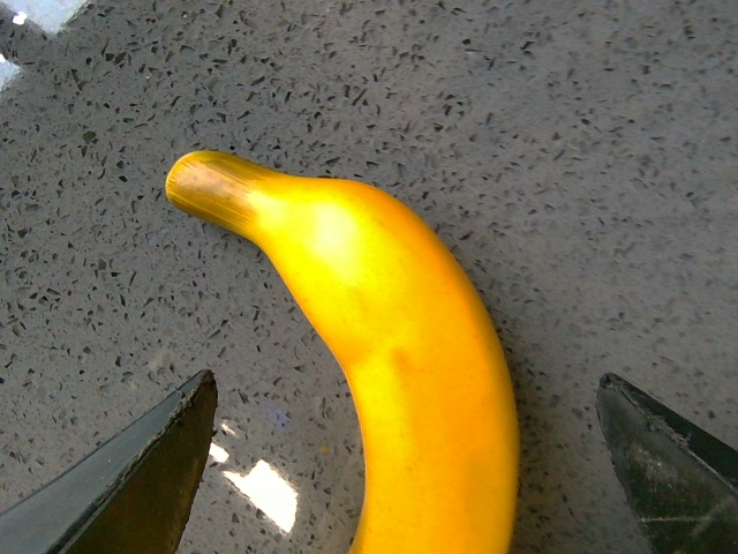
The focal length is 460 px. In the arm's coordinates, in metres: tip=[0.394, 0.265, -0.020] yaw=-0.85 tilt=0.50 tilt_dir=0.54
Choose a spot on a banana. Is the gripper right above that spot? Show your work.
Banana: pixel (390, 300)
Spot straight below the gripper: (405, 385)
Gap right in the image ≈ -0.005 m
Gap up in the image ≈ 0.020 m
Image right, in the arm's axes = (cos(yaw), sin(yaw)) = (cos(-0.85), sin(-0.85)) = (0.660, -0.751)
Image up, in the arm's axes = (-sin(yaw), cos(yaw)) = (0.751, 0.660)
Move = gap right × image right + gap up × image up = -0.005 × (0.660, -0.751) + 0.020 × (0.751, 0.660) = (0.012, 0.017) m
New position = tip + move = (0.394, 0.265) + (0.012, 0.017) = (0.406, 0.282) m
Length of the move = √(0.012² + 0.017²) = 0.021 m
Lined up (within 0.02 m)? 0.021 ≥ 0.02, so no
